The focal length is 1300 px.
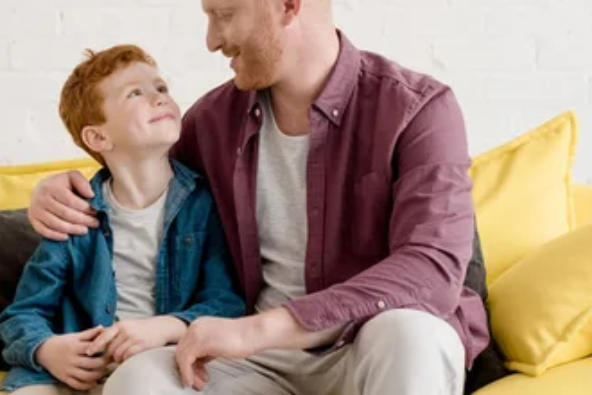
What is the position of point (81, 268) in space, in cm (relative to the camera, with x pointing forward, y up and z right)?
(228, -13, -38)

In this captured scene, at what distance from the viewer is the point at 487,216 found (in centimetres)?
262

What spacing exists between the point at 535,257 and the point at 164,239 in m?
0.69

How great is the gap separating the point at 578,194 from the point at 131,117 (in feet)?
3.56

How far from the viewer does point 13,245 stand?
2.46m

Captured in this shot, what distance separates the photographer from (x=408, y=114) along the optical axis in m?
2.18

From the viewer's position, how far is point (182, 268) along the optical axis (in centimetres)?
229

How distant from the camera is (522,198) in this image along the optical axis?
8.68 ft

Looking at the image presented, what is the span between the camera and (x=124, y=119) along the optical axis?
7.49 ft

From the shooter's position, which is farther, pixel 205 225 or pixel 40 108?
pixel 40 108

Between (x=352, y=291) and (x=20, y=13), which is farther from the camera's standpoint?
(x=20, y=13)

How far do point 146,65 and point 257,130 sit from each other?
0.25 meters

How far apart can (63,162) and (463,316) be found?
3.18ft

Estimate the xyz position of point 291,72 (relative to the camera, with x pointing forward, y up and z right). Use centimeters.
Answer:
(226, 22, -1)

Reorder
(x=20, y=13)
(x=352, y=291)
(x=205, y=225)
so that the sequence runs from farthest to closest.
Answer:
(x=20, y=13)
(x=205, y=225)
(x=352, y=291)

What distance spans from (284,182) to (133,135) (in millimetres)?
279

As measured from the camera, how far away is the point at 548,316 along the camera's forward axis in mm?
2266

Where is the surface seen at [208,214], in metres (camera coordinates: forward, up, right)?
(2.33, -0.03, -0.16)

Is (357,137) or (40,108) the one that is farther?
(40,108)

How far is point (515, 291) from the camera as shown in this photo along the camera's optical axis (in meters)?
2.36

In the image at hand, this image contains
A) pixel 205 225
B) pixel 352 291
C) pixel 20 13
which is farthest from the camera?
pixel 20 13

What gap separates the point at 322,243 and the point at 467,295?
27 centimetres

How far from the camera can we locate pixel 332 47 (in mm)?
2289
